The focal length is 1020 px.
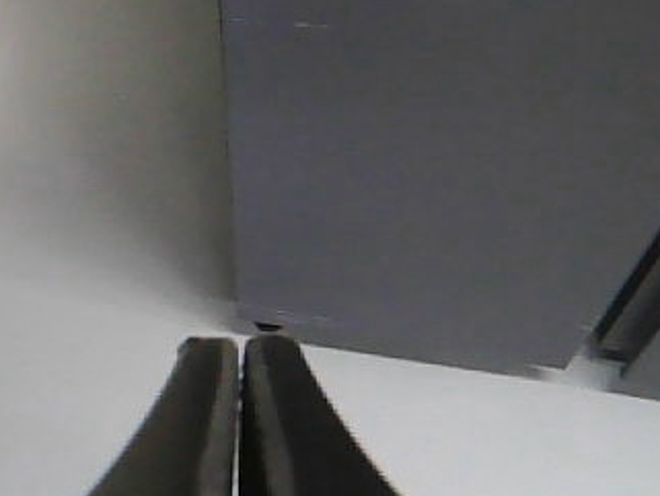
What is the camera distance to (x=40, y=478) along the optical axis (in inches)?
43.94

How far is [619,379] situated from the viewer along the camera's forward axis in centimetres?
116.8

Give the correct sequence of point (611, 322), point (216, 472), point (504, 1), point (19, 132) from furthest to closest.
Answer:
point (19, 132) → point (611, 322) → point (504, 1) → point (216, 472)

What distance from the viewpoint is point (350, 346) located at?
47.04 inches

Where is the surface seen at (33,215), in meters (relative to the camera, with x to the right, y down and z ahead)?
(-0.377, -0.041, 1.270)

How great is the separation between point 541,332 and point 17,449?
1.903 ft

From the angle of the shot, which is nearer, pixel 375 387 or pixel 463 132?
pixel 463 132

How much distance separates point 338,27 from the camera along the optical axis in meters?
0.712

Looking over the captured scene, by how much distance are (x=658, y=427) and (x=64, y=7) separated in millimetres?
951

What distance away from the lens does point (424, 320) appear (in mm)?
1093

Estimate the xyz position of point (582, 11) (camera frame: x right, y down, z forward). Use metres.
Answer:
(0.163, -0.154, 0.668)

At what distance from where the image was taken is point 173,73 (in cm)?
137.7

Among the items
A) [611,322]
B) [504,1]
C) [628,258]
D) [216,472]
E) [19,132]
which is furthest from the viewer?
[19,132]

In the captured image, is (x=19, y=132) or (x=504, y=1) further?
(x=19, y=132)

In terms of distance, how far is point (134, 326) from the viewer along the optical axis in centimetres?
120.5

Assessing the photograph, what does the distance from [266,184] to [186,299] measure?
1.181ft

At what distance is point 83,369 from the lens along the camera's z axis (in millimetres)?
1177

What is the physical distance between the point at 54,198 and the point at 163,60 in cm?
25.4

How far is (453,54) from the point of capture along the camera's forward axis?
0.720 meters

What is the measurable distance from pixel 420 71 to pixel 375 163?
0.415ft

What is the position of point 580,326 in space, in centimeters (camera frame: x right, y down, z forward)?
(24.6, 7.6, 104.7)

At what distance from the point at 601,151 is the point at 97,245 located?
0.677m

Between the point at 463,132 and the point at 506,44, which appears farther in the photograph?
the point at 463,132
